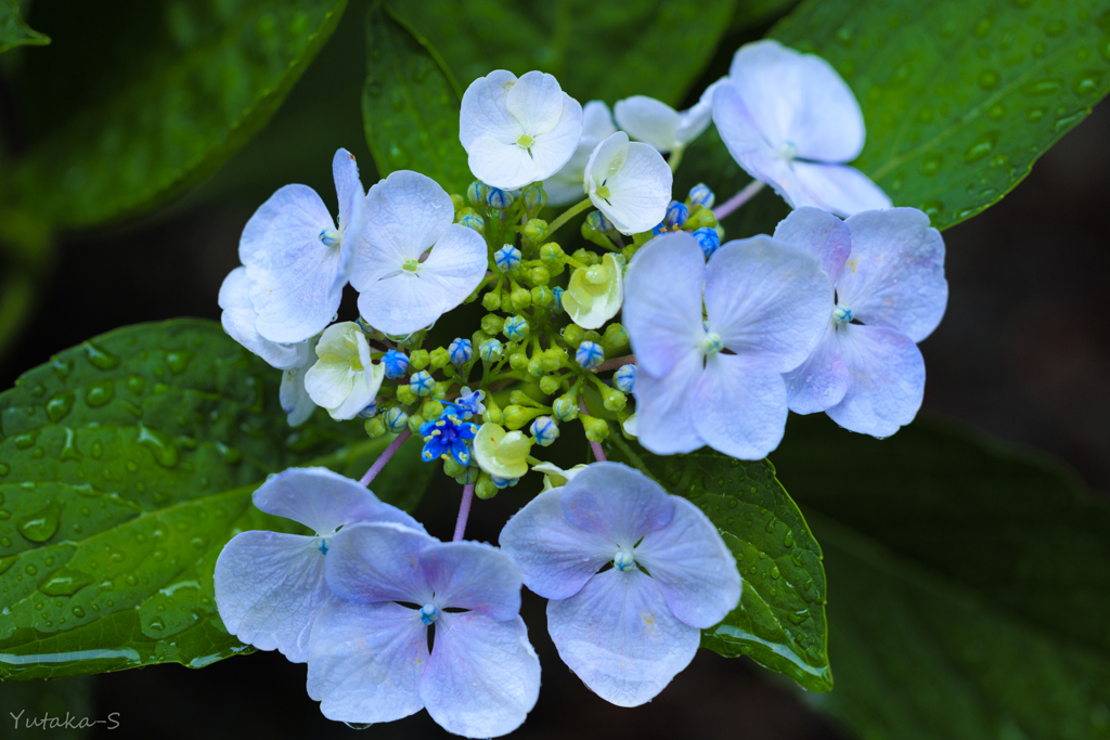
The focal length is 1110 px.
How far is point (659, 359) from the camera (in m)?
0.145
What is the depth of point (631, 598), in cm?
15.7
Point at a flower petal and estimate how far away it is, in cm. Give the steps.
Position in the image: (324, 501)
Endpoints: (258, 490), (422, 524)
Span in pixels = √((422 - 258)² + (524 - 490)²) = 167 px
Actual span ≈ 2.3 cm
Depth = focal length × actual span / span in pixels = 1110 × 2.3 / 167 = 15.3 cm
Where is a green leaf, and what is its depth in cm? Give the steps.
Position in the image: (758, 559)
Endpoints: (696, 453), (827, 690)
Span in pixels = √((827 - 696)² + (690 - 453)²) = 271 px
Actual span ≈ 3.9 cm
Depth = focal length × actual span / span in pixels = 1110 × 3.9 / 271 = 16.0 cm
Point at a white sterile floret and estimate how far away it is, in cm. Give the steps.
Position in the image: (637, 587)
Endpoints: (564, 484), (682, 669)
Span in pixels = √((682 - 564)² + (669 - 484)²) = 219 px
Actual span ≈ 3.0 cm
Depth = focal length × actual span / span in pixels = 1110 × 3.0 / 219 = 15.2 cm
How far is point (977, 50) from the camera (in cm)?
20.0
